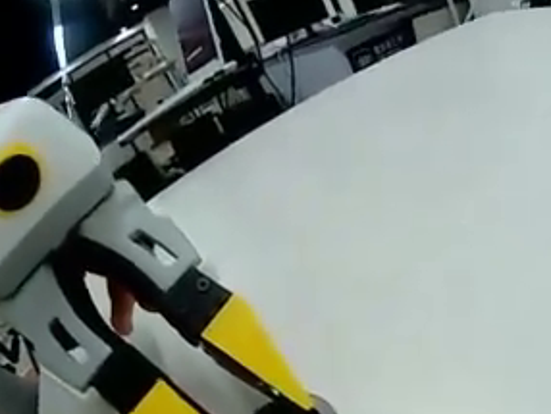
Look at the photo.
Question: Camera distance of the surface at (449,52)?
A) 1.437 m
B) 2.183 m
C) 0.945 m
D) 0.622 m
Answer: D) 0.622 m

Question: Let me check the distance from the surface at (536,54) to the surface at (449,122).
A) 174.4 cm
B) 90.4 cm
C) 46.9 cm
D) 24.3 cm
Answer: D) 24.3 cm

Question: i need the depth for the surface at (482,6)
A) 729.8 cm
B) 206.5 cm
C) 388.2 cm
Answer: B) 206.5 cm

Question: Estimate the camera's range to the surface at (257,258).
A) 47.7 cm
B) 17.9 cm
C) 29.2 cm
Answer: C) 29.2 cm

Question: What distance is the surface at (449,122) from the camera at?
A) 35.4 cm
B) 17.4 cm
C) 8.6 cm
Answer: A) 35.4 cm

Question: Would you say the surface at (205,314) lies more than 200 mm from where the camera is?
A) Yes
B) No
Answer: B) No

